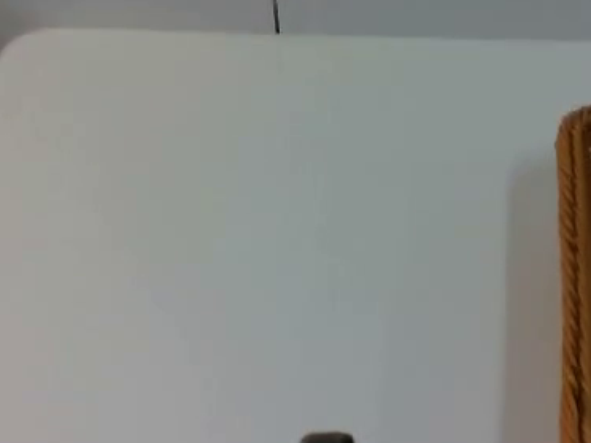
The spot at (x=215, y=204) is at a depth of 65.8 cm.
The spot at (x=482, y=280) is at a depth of 59.2 cm.
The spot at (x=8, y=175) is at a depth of 69.0 cm.
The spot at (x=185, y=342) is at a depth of 57.0 cm.
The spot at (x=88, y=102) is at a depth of 75.0 cm.
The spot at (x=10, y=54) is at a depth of 80.6 cm.
